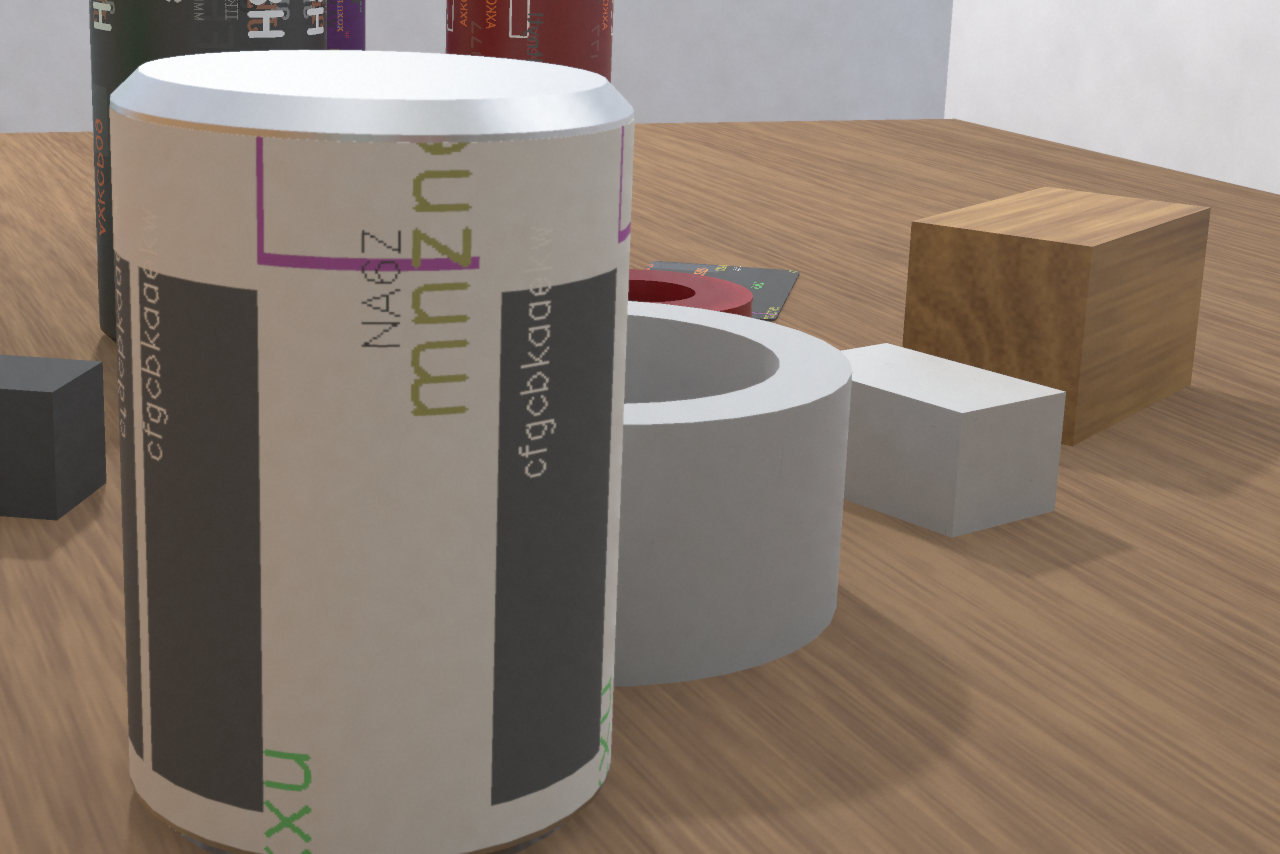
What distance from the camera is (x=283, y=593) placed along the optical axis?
0.273 m

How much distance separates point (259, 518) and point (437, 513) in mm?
24

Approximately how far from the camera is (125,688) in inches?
13.83

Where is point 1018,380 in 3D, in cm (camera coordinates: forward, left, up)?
(47.2, -8.8, 1.1)

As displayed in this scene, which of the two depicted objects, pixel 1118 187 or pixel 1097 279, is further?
pixel 1118 187

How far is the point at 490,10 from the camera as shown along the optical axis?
62.7cm

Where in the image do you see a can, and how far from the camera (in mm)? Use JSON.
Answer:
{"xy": [370, 444], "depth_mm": 267}

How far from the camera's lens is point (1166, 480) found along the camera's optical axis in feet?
1.636

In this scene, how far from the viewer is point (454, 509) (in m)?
0.273

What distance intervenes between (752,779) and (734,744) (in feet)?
0.044

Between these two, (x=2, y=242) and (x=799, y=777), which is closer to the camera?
(x=799, y=777)

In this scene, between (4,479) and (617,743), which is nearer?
(617,743)

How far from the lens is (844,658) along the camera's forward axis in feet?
1.238

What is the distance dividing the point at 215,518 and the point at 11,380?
0.182 metres

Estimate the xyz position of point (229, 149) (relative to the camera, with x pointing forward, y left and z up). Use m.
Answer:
(0.260, 0.052, 0.035)

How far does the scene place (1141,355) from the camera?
0.556 m

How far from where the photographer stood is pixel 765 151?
105.3 centimetres

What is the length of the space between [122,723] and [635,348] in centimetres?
14.4
